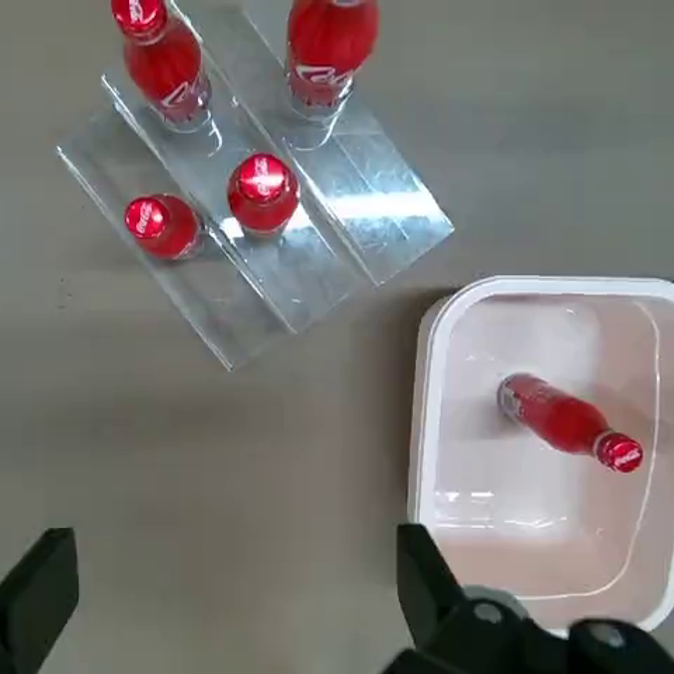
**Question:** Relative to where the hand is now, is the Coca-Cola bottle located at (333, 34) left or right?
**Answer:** right

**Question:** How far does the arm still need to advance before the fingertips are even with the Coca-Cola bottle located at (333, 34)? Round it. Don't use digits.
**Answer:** sixteen centimetres

